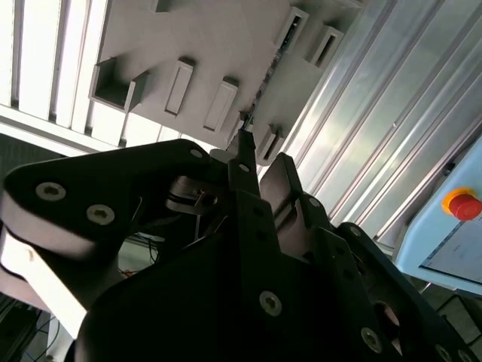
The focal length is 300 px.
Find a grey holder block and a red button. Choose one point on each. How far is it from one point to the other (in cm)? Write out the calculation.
Grey holder block: at (121, 96), depth ~ 29.6 cm
Red button: at (465, 207), depth ~ 32.0 cm
Gap across the image ~ 38.1 cm
Depth gap = 32.0 - 29.6 = 2.4 cm
Straight-line distance = sqrt(gap across the image**2 + depth gap**2) = sqrt(38.1**2 + 2.4**2) = 38.2 cm
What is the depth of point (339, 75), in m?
0.304
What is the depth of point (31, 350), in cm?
180.7
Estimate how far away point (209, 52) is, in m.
0.290
